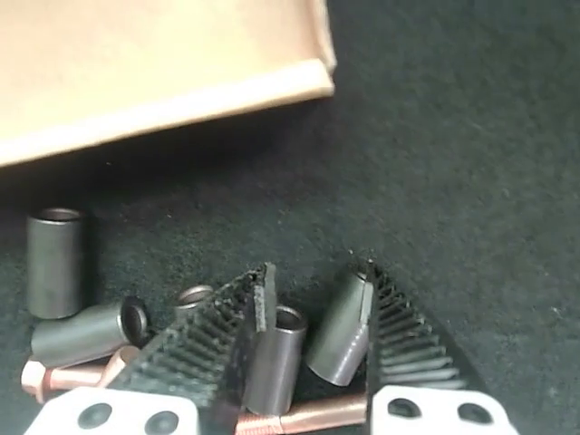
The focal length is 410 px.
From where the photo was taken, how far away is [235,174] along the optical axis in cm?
13.0

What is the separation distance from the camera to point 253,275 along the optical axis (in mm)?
123

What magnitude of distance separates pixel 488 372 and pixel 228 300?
98 mm

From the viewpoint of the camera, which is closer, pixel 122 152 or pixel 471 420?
pixel 471 420

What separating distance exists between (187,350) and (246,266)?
0.048 metres

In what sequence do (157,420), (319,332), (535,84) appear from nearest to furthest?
1. (157,420)
2. (535,84)
3. (319,332)

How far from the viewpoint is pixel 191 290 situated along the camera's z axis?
0.462 ft

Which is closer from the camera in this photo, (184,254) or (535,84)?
(535,84)

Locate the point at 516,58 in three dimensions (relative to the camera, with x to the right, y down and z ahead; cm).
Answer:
(6.4, -4.2, 11.5)

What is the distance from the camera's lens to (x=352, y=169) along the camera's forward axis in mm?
127

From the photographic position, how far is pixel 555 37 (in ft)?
0.368

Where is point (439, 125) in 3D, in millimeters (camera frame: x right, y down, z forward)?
(45, -25, 121)

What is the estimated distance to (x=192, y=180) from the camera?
132 mm

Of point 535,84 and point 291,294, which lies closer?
point 535,84

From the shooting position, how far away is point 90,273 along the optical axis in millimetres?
144

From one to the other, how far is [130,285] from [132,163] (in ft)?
0.142

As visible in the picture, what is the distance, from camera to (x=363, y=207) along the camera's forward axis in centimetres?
13.1

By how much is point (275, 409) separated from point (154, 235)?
0.233 ft

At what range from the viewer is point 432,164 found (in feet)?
0.410

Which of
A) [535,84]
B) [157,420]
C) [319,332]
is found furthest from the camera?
[319,332]

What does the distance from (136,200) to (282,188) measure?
48 mm

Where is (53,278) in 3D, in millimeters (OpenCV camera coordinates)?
(-74, 21, 131)
